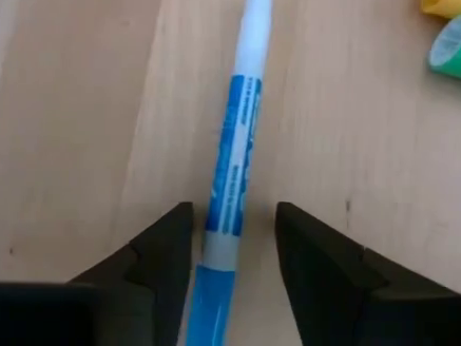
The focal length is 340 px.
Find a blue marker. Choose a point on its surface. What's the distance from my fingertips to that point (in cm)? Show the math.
Where the fingertips would meet: pixel (229, 219), depth: about 11.0 cm
Blue marker: pixel (231, 156), depth: about 10.4 cm
Ahead = object depth - fingertip depth = 10.4 - 11.0 = -0.6 cm
Right of the fingertips: about 0.0 cm
Down from the fingertips: about -2.0 cm
Distance = sqrt(ahead^2 + right^2 + down^2) = sqrt((-0.6)^2 + 0.0^2 + (-2.0)^2) = 2.1 cm
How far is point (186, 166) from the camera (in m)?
0.11
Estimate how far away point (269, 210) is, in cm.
11.1
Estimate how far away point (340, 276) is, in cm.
6.4
